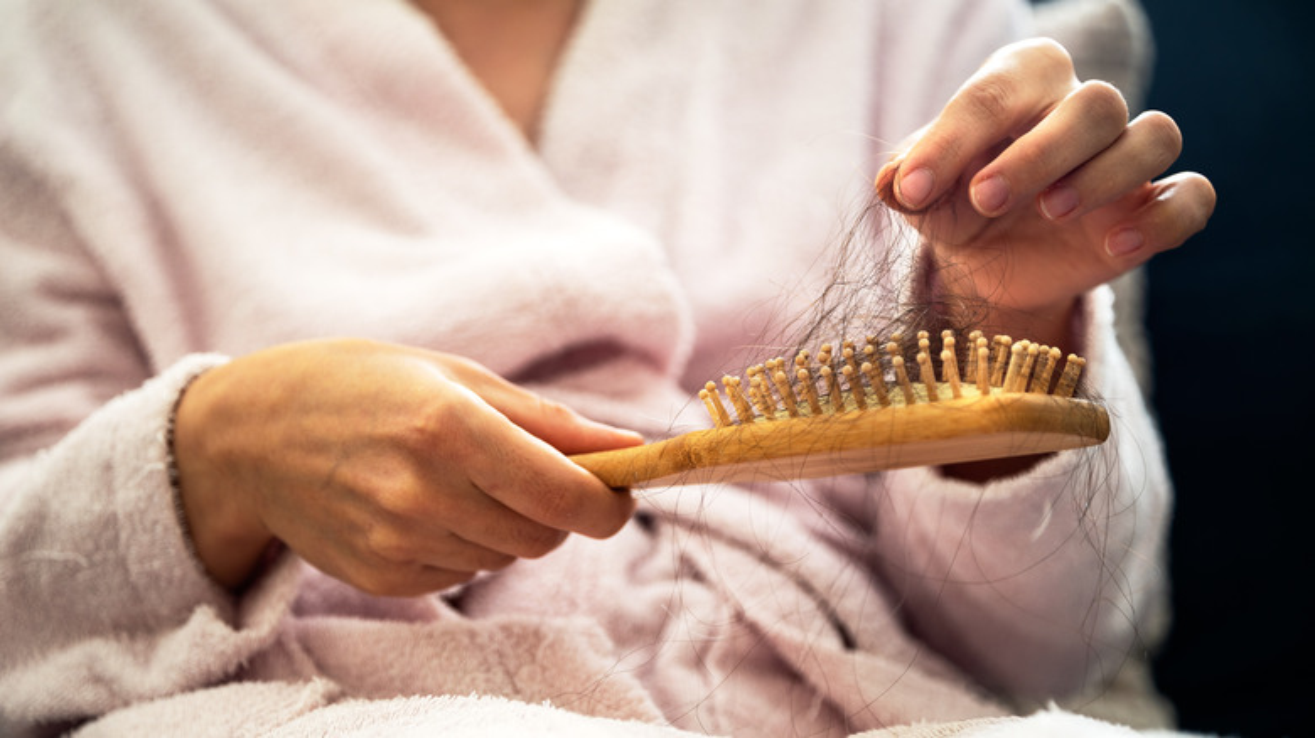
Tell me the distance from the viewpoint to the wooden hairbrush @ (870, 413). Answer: That's 0.371 m.
